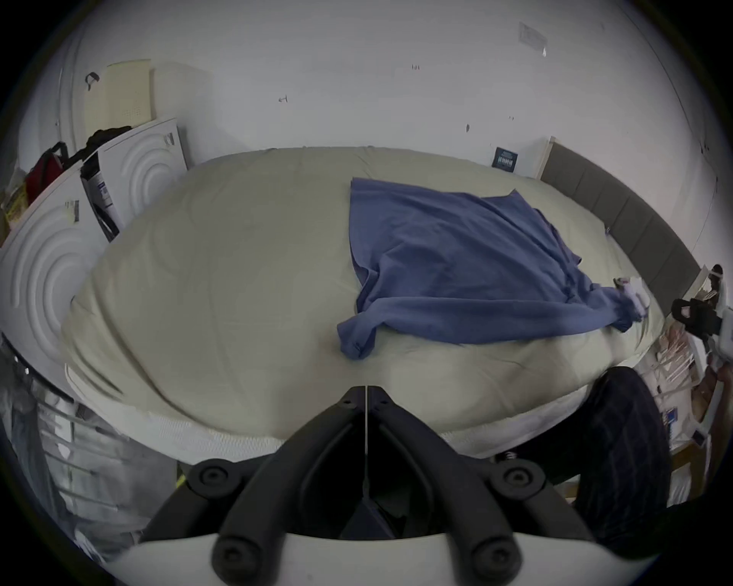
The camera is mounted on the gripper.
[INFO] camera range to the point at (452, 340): 243 mm
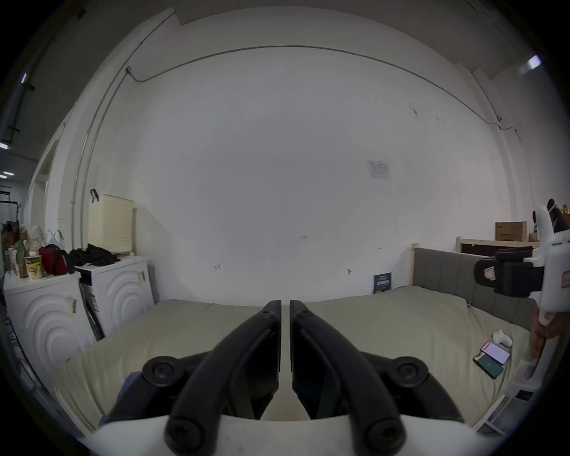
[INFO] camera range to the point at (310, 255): 1178 mm
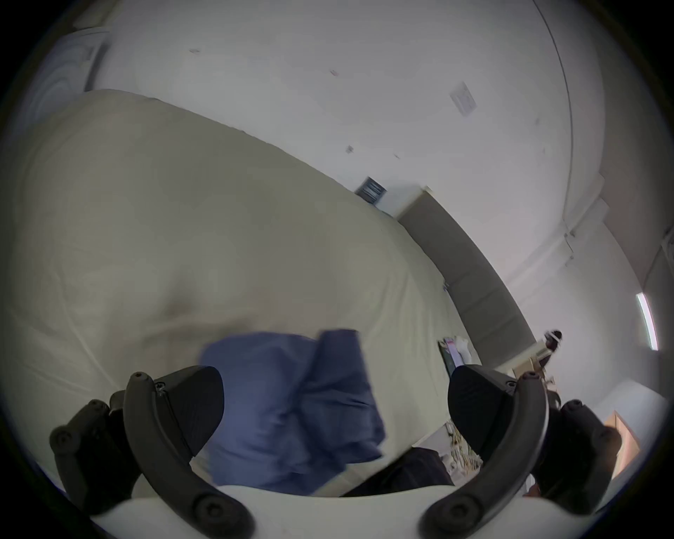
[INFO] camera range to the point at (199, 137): 433 mm
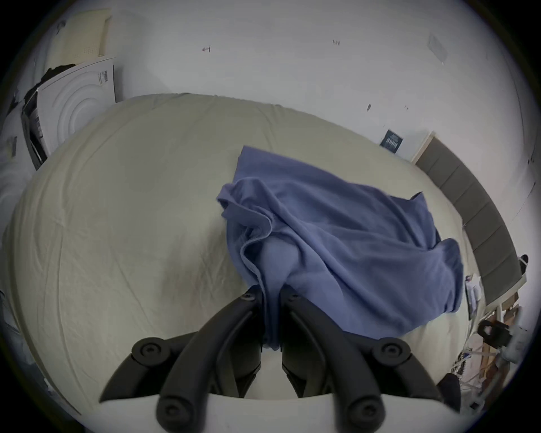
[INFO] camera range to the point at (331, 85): 641 mm
